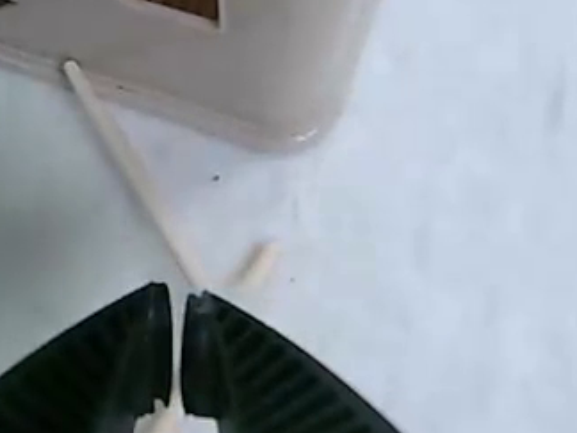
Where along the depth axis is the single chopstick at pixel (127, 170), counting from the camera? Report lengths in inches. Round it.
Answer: 8 inches
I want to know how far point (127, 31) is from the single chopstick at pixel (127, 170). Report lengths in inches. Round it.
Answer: 2 inches
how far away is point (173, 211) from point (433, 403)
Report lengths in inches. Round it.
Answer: 3 inches
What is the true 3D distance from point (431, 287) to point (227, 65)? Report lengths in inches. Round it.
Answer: 3 inches
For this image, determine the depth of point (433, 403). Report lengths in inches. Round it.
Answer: 8 inches
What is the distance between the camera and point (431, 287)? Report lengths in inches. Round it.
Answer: 8 inches
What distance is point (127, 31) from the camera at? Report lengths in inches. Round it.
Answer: 7 inches
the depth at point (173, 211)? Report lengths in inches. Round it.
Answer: 8 inches
